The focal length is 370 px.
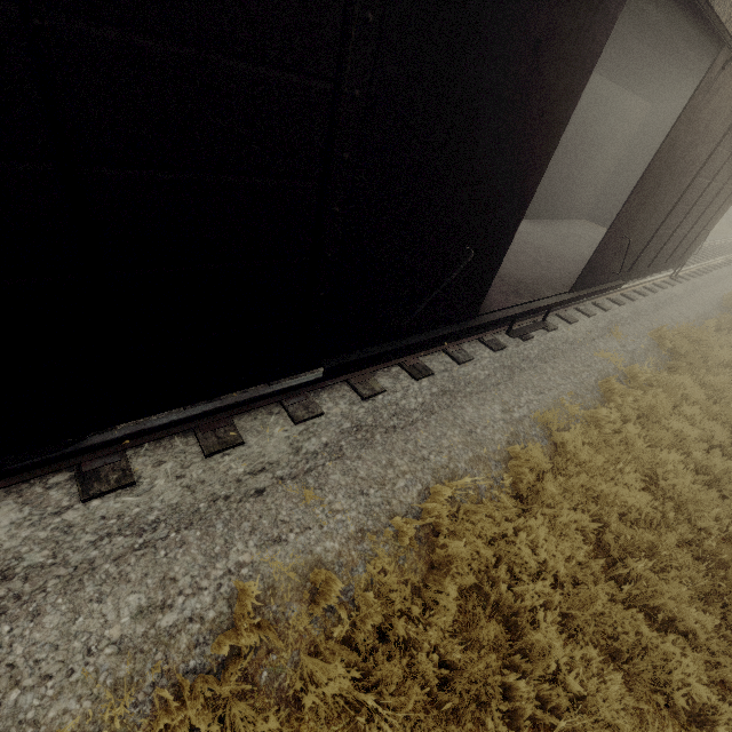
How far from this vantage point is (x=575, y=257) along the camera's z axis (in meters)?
8.44

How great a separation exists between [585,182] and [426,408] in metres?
10.4

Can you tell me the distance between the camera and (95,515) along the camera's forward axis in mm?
3141

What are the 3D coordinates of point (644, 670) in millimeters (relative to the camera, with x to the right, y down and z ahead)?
(2757, 3017, 3623)

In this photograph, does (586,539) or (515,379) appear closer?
(586,539)

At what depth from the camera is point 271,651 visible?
9.80 ft

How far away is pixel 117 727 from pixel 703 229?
46.3ft

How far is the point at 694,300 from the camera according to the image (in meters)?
13.2

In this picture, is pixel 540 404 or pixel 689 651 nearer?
pixel 689 651

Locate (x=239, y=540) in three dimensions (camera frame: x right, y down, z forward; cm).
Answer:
(-117, 161, 339)

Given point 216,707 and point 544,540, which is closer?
point 216,707

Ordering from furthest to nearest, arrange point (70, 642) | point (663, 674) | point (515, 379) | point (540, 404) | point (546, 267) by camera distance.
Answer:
1. point (546, 267)
2. point (515, 379)
3. point (540, 404)
4. point (663, 674)
5. point (70, 642)

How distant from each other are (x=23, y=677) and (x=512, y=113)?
5406 millimetres

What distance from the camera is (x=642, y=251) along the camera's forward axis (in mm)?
7566

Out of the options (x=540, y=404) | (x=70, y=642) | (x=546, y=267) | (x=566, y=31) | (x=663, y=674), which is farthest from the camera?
(x=546, y=267)

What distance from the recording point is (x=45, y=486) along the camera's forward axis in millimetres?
3227

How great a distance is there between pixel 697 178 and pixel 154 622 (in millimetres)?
10433

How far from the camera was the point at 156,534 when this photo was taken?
3.24 metres

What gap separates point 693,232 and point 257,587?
40.6 feet

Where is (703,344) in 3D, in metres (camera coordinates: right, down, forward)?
(8.56, -0.54, 9.27)

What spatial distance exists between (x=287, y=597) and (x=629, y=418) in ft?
22.1

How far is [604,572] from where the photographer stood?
4.55 meters

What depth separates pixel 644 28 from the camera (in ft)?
19.3
